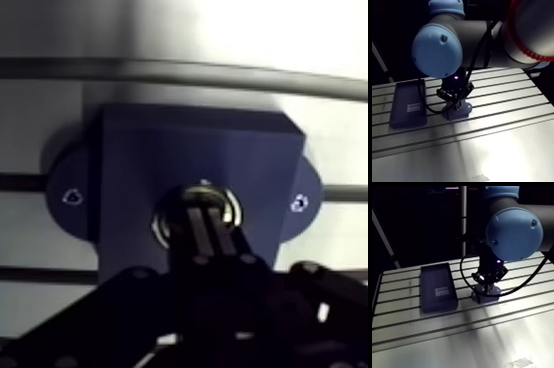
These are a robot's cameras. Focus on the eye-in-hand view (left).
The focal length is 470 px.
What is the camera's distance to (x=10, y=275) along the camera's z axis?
21.6 cm

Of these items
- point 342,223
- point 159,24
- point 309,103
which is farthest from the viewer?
point 342,223

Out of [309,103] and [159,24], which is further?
[309,103]

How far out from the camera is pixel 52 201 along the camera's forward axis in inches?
7.31

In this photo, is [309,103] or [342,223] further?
[342,223]

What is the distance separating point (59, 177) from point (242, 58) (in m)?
0.086

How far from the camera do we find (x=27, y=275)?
21.7cm

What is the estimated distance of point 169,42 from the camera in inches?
6.75

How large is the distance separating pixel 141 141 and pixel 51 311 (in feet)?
0.376

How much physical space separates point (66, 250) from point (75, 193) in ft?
0.123

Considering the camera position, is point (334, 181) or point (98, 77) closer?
point (98, 77)

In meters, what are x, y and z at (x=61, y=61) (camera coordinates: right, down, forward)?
(-0.047, -0.048, 0.174)

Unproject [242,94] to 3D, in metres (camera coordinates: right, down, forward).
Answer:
(0.024, -0.035, 0.186)

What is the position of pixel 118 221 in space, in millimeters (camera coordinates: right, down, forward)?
(-25, 14, 176)

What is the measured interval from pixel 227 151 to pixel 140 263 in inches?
2.21

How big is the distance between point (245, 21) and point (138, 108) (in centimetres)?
5.3

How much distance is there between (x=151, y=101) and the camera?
0.595 ft

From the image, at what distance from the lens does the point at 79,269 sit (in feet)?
0.707

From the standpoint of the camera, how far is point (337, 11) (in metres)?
0.174

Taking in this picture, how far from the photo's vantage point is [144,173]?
168mm

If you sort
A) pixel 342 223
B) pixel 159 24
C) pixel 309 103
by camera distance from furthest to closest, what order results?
pixel 342 223 > pixel 309 103 > pixel 159 24

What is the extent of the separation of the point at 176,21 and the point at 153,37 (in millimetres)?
10

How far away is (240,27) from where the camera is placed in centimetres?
17.2
